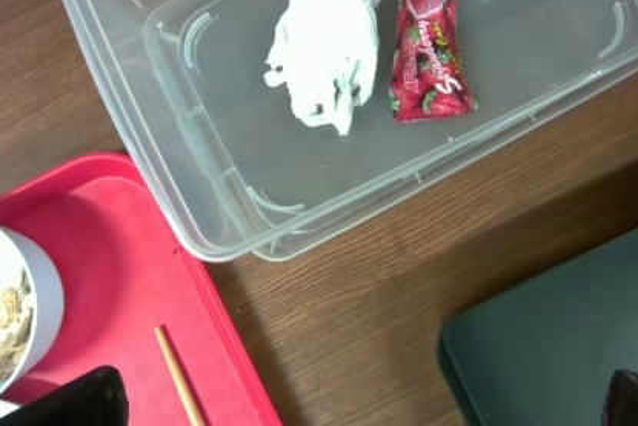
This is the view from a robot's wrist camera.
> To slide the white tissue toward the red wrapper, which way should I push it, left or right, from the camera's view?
right
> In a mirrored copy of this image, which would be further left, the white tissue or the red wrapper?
the red wrapper
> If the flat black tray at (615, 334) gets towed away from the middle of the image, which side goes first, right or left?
right
